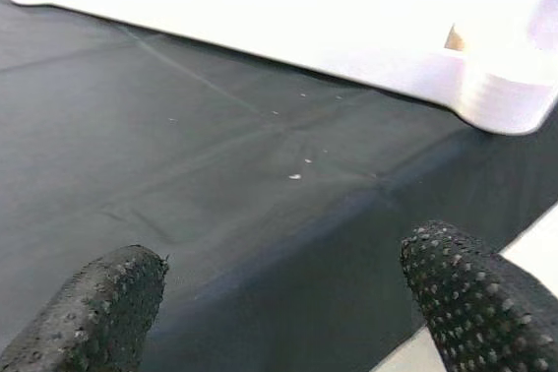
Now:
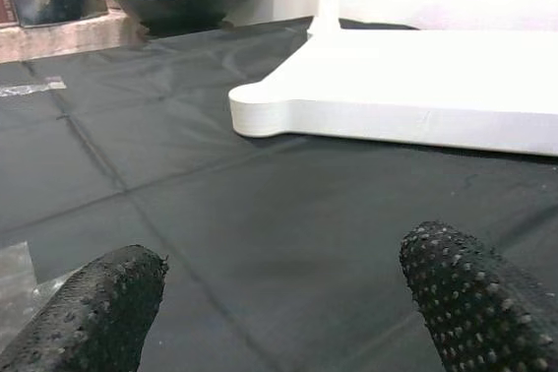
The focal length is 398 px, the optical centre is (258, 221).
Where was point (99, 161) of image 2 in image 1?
out of view
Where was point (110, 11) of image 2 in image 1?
out of view
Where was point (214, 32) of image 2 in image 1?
out of view
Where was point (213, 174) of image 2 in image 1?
out of view
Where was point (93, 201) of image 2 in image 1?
out of view
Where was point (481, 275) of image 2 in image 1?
on the gripper
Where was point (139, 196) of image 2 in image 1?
out of view
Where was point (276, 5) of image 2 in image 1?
out of view
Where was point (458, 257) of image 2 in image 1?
on the gripper
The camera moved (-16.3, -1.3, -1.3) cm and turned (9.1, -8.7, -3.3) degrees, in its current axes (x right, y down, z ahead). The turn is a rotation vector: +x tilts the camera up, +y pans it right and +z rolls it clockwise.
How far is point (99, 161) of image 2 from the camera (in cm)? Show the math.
Same point in image 1: out of view, so can't triangulate
Depth ≈ 31.1 cm
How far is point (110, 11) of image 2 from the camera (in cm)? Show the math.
Same point in image 1: out of view, so can't triangulate
Depth ≈ 113.8 cm
